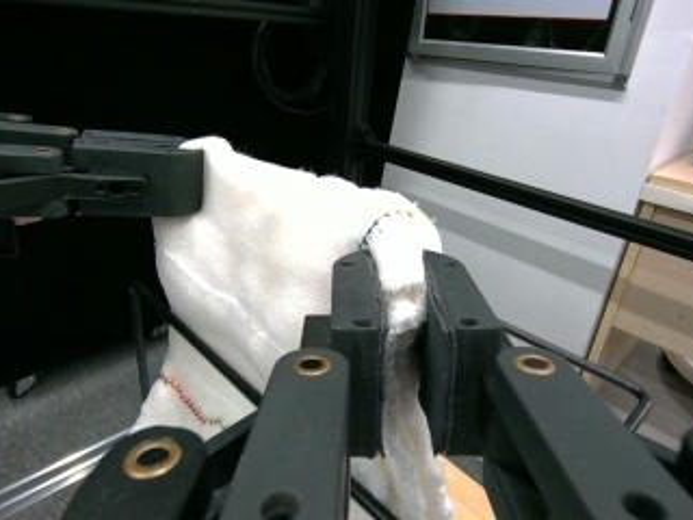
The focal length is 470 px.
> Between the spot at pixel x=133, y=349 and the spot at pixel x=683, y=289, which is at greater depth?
The spot at pixel x=133, y=349, by depth.
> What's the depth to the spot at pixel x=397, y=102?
Looks like 4.9 ft.
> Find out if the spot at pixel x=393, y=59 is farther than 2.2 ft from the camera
Yes
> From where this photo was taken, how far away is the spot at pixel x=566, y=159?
It's about 3.9 ft away.
